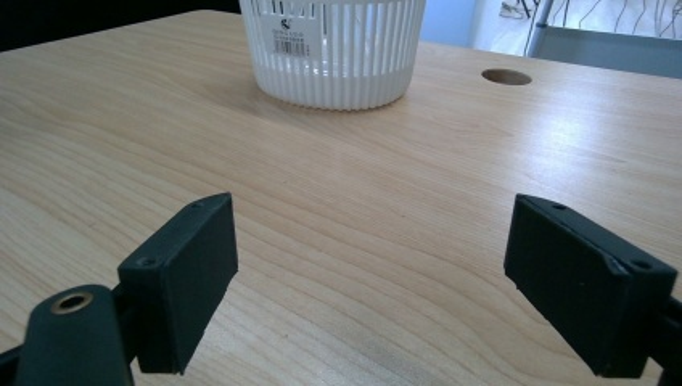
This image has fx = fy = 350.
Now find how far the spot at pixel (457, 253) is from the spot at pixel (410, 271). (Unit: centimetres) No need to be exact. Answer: Best guess: 3 cm.
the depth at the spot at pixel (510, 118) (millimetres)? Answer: It's about 289 mm away.
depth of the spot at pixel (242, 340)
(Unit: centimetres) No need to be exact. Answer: 14 cm.
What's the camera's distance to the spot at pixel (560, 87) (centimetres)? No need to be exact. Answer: 34 cm.
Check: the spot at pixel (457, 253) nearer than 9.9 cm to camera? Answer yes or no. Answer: No.
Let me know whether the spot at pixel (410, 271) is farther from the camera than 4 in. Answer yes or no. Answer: Yes.
